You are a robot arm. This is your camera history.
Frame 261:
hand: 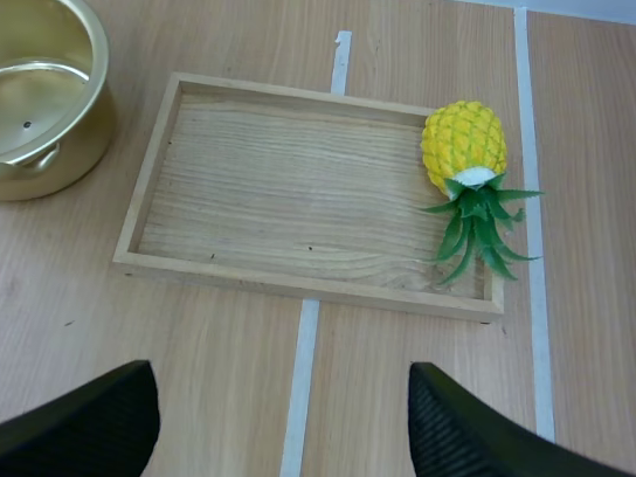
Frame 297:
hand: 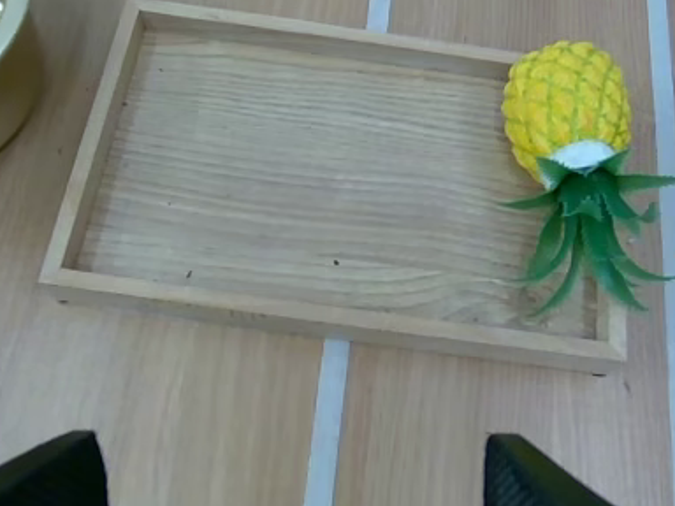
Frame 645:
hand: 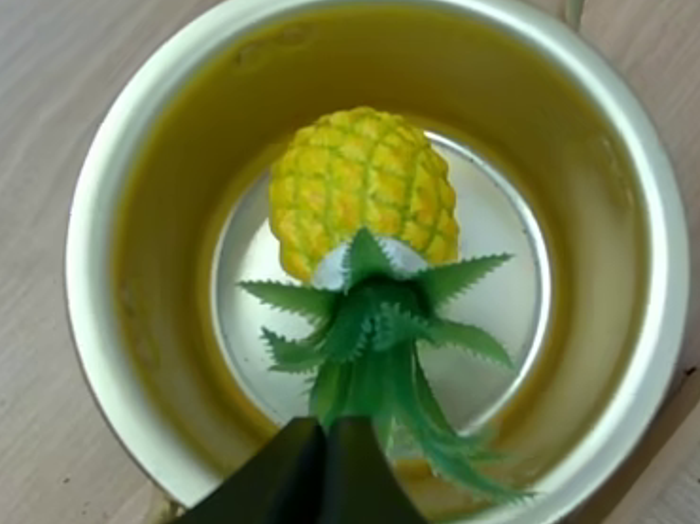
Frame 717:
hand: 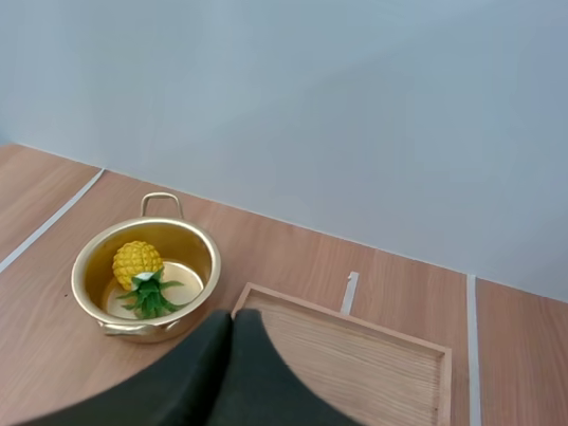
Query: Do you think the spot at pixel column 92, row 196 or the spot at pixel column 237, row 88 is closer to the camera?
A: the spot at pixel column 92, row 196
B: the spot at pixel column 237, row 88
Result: B
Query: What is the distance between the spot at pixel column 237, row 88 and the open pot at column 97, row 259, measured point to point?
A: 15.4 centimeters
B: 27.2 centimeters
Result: B
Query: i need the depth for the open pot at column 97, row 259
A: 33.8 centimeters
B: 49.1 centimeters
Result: B
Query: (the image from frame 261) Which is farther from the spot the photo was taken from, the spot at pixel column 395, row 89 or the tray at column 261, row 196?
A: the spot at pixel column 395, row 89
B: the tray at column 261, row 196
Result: A
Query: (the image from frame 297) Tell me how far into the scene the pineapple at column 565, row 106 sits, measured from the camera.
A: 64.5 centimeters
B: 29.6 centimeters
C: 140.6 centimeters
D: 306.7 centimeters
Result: B
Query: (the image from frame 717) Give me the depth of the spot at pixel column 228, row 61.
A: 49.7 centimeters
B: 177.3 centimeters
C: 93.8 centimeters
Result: A
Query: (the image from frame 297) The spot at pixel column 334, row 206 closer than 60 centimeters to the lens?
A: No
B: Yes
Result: B
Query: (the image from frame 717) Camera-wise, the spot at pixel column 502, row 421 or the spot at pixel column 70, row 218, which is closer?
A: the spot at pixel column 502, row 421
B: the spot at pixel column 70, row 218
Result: A
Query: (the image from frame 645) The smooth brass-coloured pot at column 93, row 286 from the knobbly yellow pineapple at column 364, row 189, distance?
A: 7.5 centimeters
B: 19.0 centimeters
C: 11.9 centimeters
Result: A
